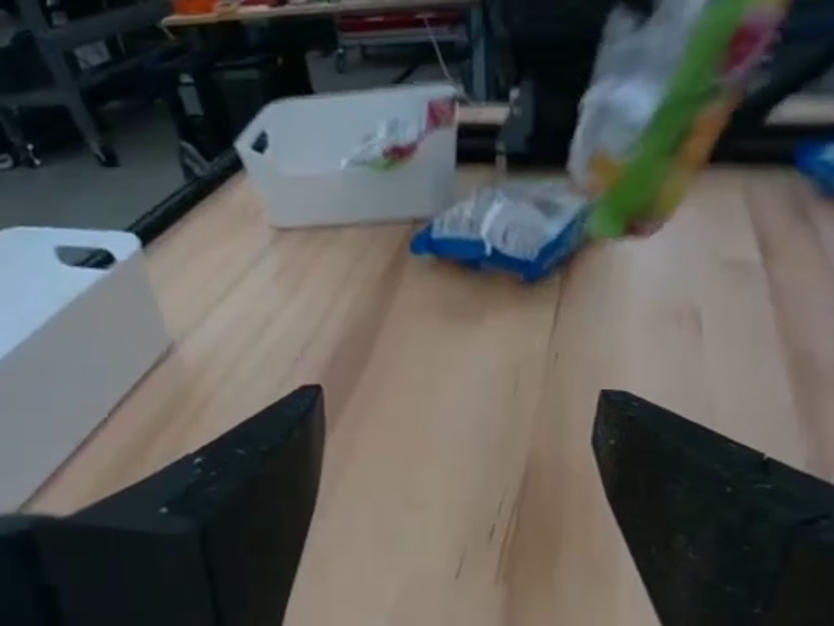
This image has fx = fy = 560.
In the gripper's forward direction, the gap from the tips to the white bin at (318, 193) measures 0.419 m.
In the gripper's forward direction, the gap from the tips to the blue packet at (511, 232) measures 0.308 m.
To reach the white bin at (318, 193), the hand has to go left.
